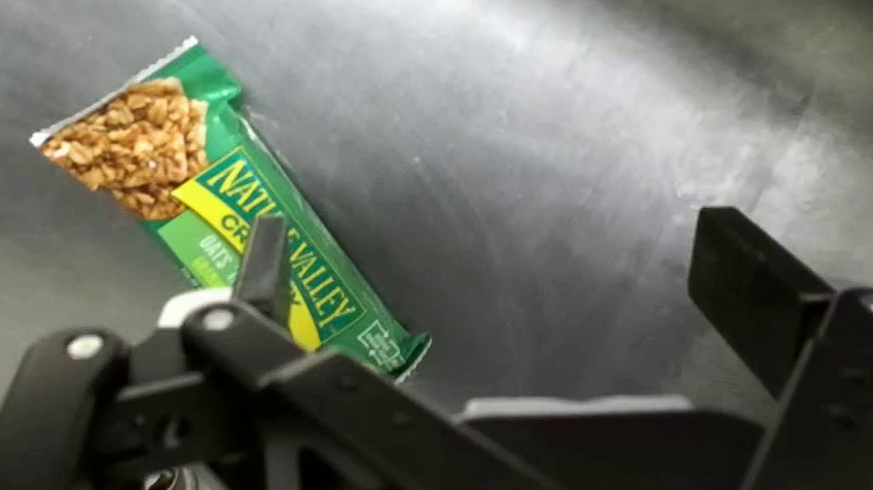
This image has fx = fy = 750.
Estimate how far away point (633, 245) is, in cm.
25.5
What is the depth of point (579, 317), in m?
0.260
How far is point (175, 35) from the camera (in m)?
0.233
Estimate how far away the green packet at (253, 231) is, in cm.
23.3
